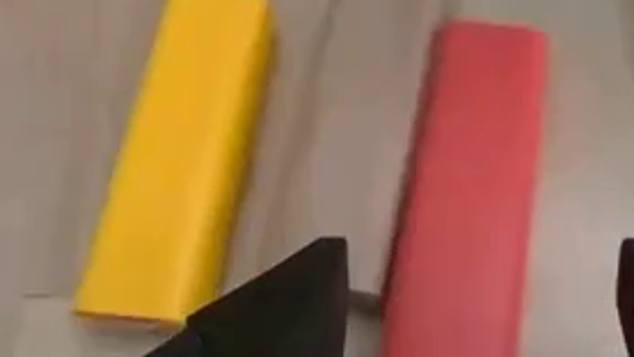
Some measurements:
What is the depth value of pixel <559, 257>? Roughly is fine. Tell me briefly.
Answer: Somewhere near 6 inches.
How long would a straight line from pixel <493, 300> to pixel <559, 257> be? Roughly is fine. Tell me briefly.
Answer: ~1 inch
Quick one: pixel <310, 10> or pixel <401, 131>, which is farther out from the camera? Tell me briefly.
Answer: I'd go with pixel <310, 10>.
Is the separation between pixel <349, 152> and the camera under 10 inches? Answer yes or no.
Answer: yes
How much distance separates the camera from pixel <493, 300>? Roughly is fine. Tell me briefly.
Answer: It's roughly 5 inches from the lens.
Taking 10 inches as the threshold, is pixel <527, 60> beyond it from the camera? Answer yes or no.
Answer: no
How distant is pixel <527, 60> from pixel <310, 10>? Roughly is fine. Tell me briefly.
Answer: Straight line: 2 inches.
